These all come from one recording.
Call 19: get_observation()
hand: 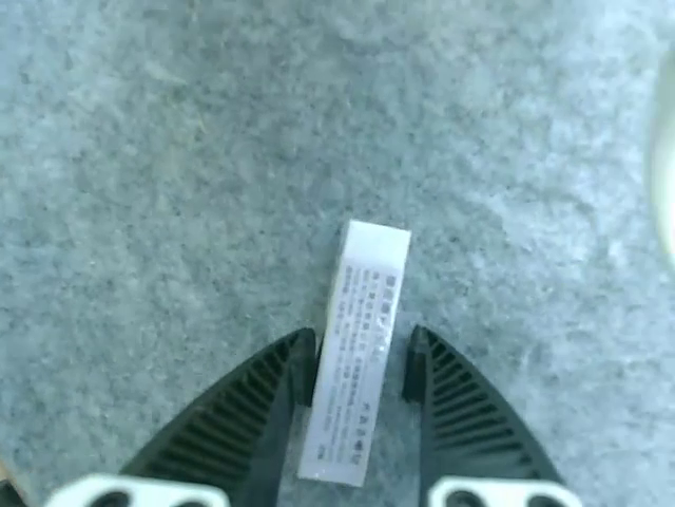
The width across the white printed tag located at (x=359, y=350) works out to 0.016 metres.
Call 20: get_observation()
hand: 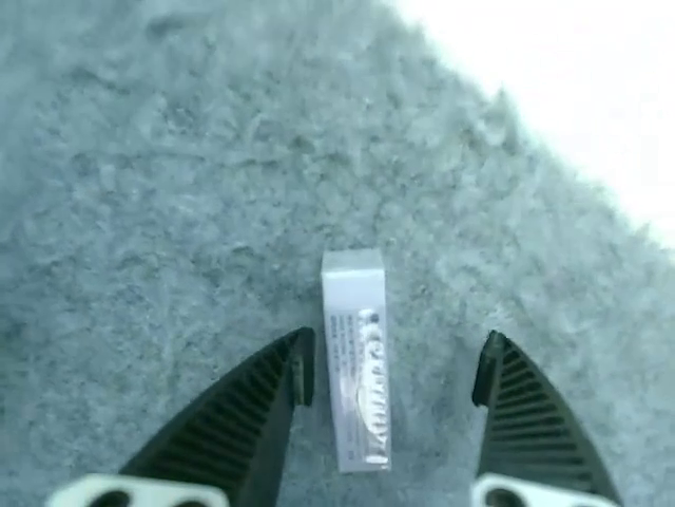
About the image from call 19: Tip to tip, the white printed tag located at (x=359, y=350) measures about 0.065 metres.
